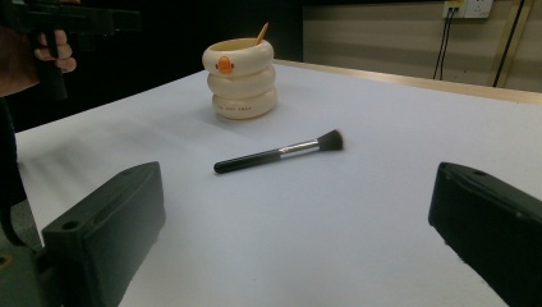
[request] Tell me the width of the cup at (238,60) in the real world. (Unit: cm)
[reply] 9.9 cm.
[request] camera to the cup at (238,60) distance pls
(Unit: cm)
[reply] 36.0 cm.
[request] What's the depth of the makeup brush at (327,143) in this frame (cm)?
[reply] 31.4 cm.
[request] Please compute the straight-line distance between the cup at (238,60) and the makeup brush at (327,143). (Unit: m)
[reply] 0.159 m.
